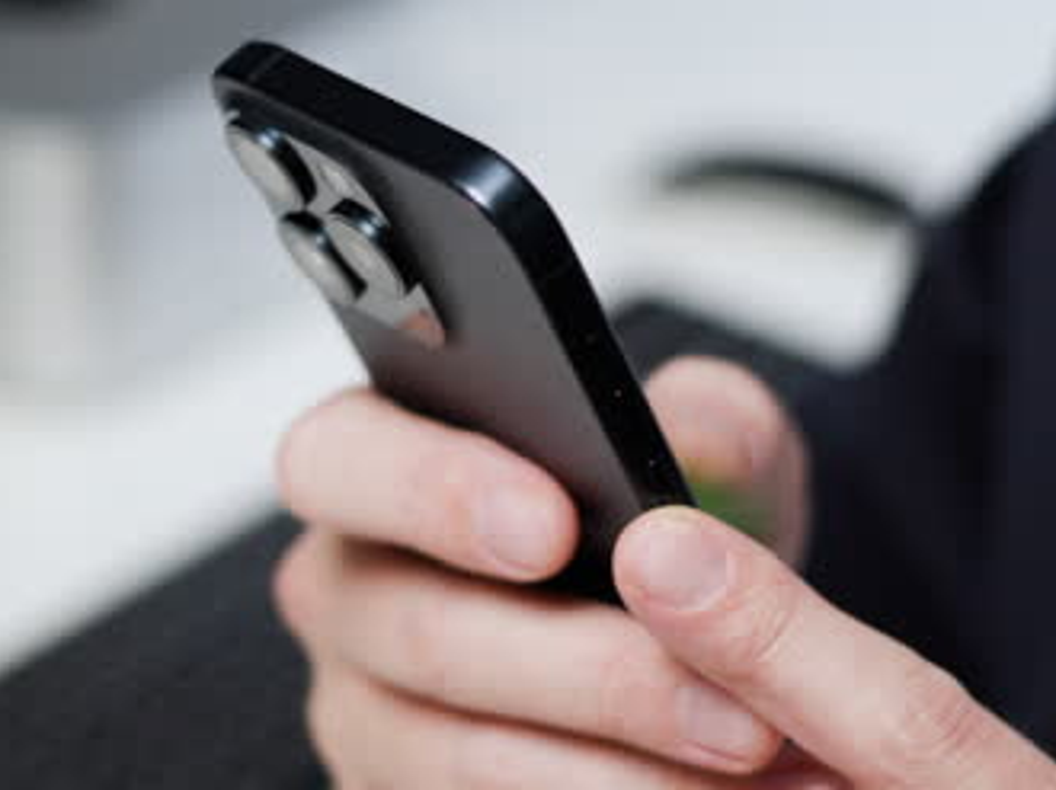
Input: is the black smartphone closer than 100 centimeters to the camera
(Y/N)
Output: Y
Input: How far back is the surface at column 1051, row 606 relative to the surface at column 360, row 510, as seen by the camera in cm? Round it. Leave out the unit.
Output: 16
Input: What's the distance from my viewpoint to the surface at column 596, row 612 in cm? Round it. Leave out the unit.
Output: 58
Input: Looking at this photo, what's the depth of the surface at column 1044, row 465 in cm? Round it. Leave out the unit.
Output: 77
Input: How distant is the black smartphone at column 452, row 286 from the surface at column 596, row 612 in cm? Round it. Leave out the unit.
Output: 9
